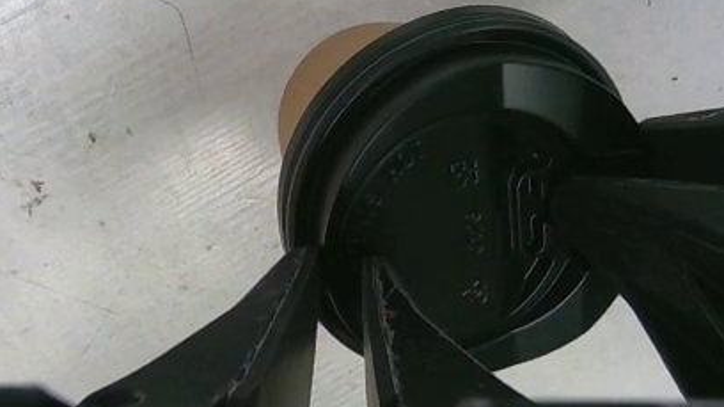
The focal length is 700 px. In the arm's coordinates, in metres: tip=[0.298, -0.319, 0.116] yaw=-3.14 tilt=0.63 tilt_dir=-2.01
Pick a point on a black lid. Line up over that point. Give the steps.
Black lid: pixel (426, 157)
Going straight down, the gripper lands at: (338, 267)
Gap right in the image ≈ 0.018 m
Gap up in the image ≈ 0.024 m
Image right, in the arm's axes = (cos(yaw), sin(yaw)) = (cos(-3.14), sin(-3.14)) = (-1.000, -0.002)
Image up, in the arm's axes = (-sin(yaw), cos(yaw)) = (0.002, -1.000)
Move = gap right * image right + gap up * image up = 0.018 * (-1.000, -0.002) + 0.024 * (0.002, -1.000) = (-0.018, -0.024) m
Target = tip + move = (0.298, -0.319) + (-0.018, -0.024) = (0.280, -0.343) m
Distance to move = sqrt((-0.018)^2 + (-0.024)^2) = 0.030 m
Lined up before the move (within 0.02 m)? 0.030 >= 0.02, so no
